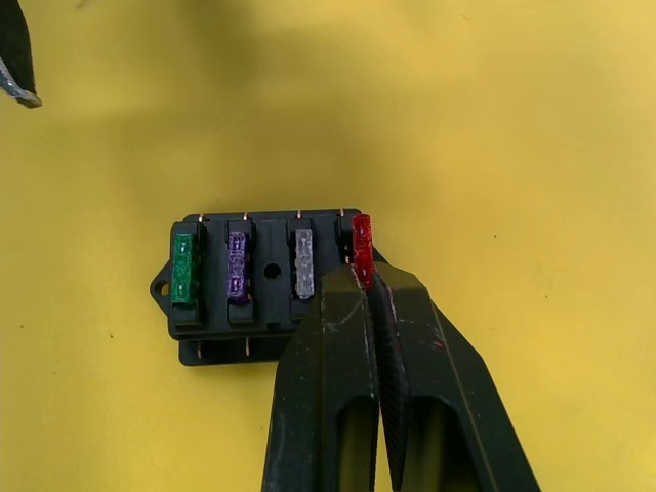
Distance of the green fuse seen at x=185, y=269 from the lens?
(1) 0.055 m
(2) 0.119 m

(2) 0.119 m

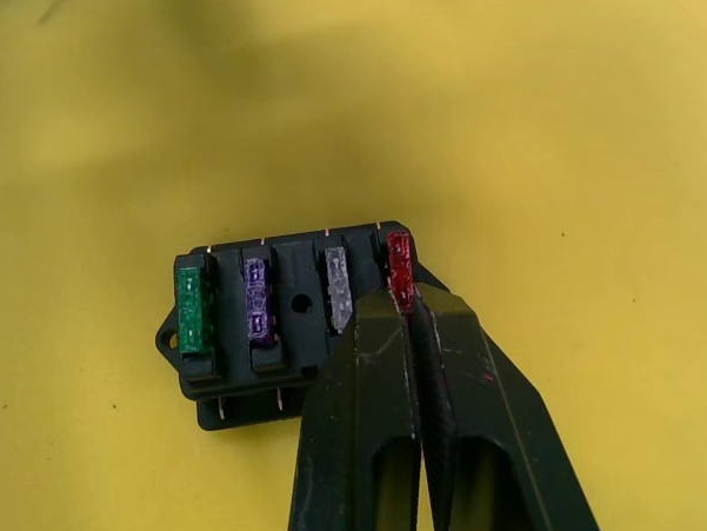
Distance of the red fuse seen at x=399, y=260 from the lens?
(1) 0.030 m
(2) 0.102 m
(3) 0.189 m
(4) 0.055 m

(2) 0.102 m

